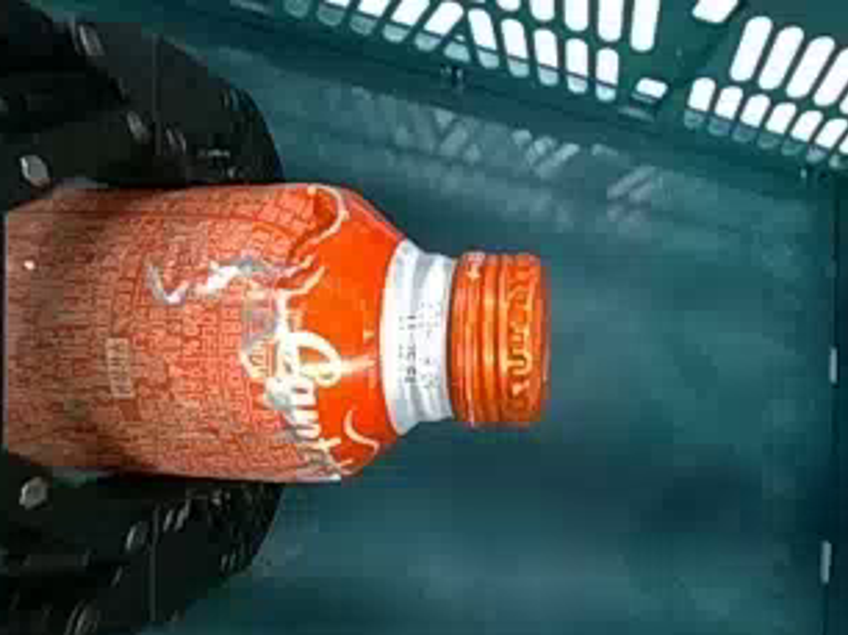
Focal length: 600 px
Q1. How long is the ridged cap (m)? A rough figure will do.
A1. 0.04 meters, roughly.

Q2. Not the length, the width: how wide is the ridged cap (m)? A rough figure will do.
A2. Approximately 0.02 meters.

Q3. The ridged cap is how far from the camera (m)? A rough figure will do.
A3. It's roughly 0.14 meters from the lens.

